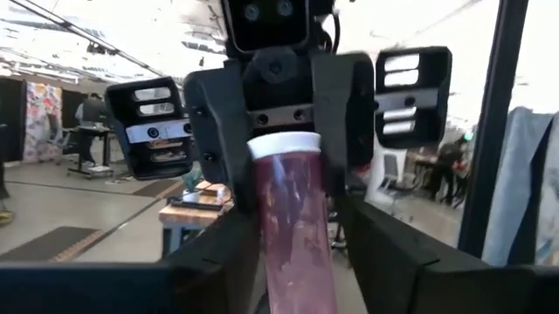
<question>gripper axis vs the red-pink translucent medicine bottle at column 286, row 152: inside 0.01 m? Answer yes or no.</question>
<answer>No.</answer>
